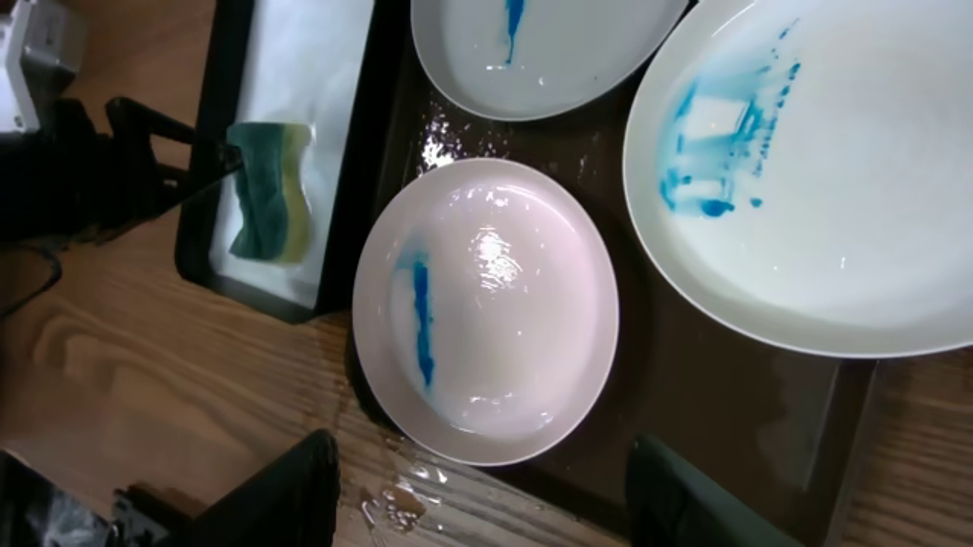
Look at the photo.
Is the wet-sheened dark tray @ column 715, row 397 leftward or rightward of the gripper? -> right
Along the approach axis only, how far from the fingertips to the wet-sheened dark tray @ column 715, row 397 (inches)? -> 5.1in
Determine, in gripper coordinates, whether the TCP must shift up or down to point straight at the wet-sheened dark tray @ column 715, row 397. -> down
